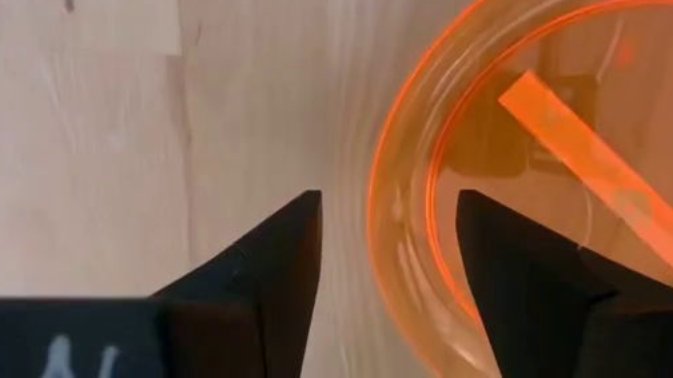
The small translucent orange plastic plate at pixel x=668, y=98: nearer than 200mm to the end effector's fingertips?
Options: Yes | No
Yes

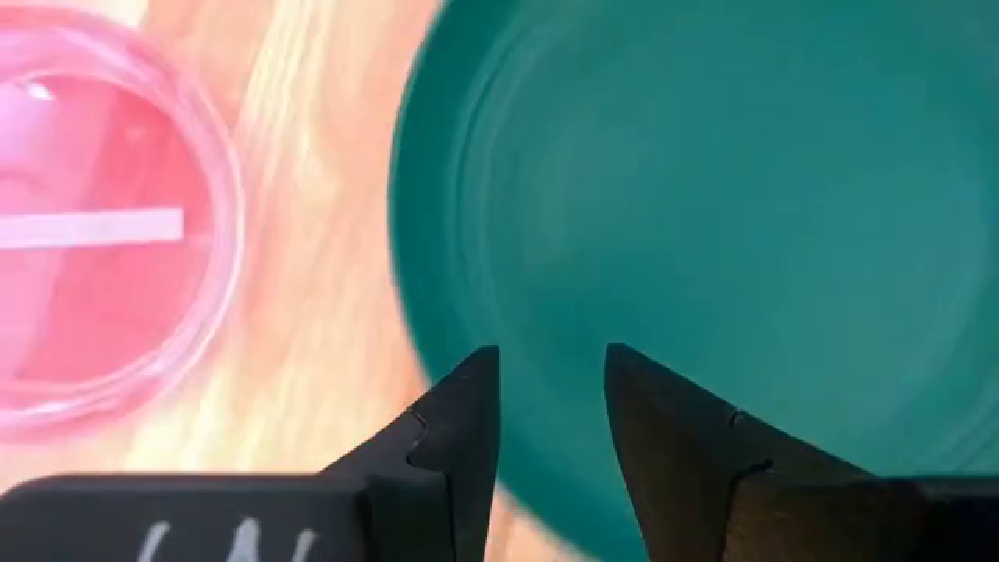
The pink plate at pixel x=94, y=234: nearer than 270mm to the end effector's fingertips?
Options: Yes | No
Yes

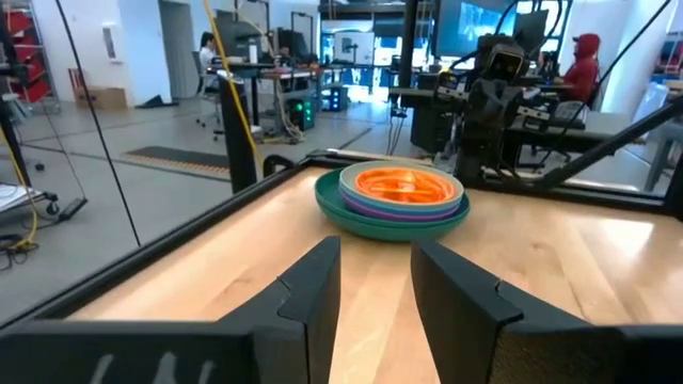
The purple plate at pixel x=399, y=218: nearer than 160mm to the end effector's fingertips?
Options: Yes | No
No

